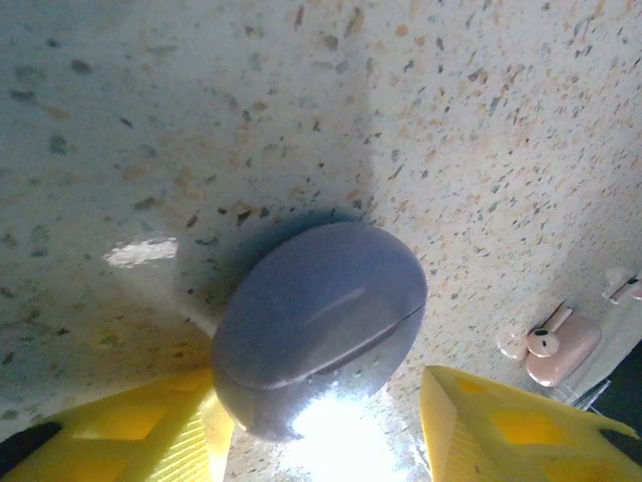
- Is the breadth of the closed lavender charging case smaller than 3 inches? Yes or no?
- Yes.
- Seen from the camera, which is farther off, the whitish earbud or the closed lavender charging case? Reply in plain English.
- The whitish earbud is the farther one.
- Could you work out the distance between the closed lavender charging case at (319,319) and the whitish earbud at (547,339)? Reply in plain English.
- roughly 8 inches
